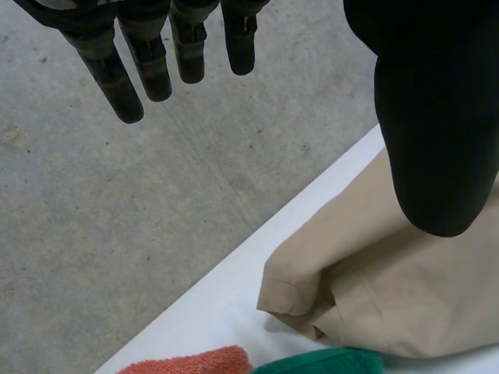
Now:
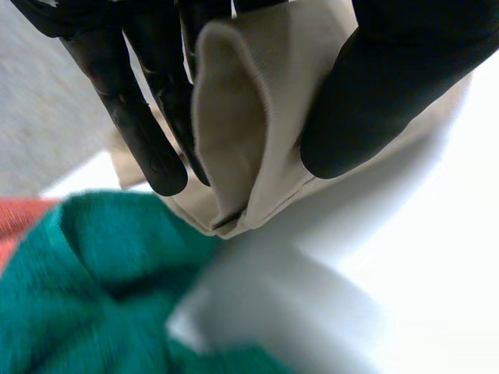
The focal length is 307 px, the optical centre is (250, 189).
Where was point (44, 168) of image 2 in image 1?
[160, 291]
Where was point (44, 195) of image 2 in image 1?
[160, 319]
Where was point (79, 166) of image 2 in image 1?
[190, 287]
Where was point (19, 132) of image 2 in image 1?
[143, 260]
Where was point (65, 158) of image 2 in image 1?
[178, 280]
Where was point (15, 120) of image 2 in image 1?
[141, 249]
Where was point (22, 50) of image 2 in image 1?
[150, 189]
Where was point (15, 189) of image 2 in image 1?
[136, 314]
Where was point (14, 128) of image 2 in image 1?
[139, 257]
